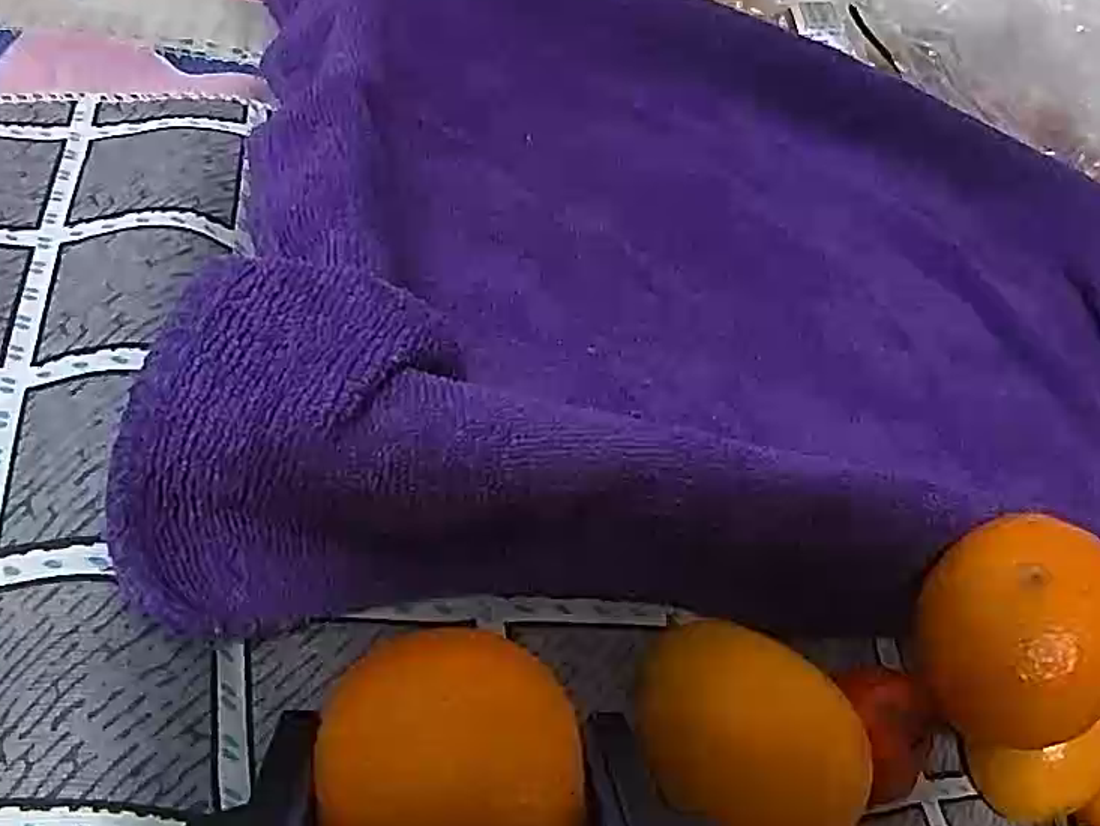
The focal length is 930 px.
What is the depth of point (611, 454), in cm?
12.8
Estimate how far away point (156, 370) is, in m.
0.110
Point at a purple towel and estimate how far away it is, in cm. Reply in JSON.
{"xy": [620, 290], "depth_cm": 20.3}
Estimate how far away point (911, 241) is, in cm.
26.9
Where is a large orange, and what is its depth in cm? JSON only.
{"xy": [446, 738], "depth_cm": 9.6}
